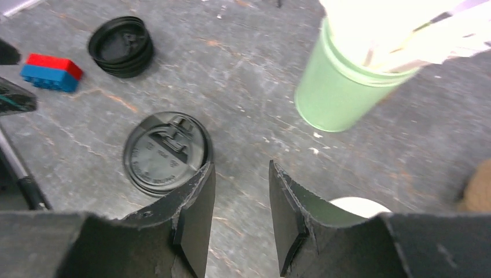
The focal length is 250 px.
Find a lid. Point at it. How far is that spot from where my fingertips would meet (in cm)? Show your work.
Where the fingertips would meet: pixel (241, 168), depth ≈ 15.0 cm
Lid: pixel (168, 149), depth ≈ 24.5 cm
Ahead = object depth - fingertip depth = 24.5 - 15.0 = 9.5 cm
Right of the fingertips ≈ -7.3 cm
Down from the fingertips ≈ -0.8 cm
Distance = √(ahead² + right² + down²) = √(9.5² + (-7.3)² + (-0.8)²) = 12.0 cm
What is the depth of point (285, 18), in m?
0.44
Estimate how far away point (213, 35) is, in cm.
42.7
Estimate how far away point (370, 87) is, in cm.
25.2
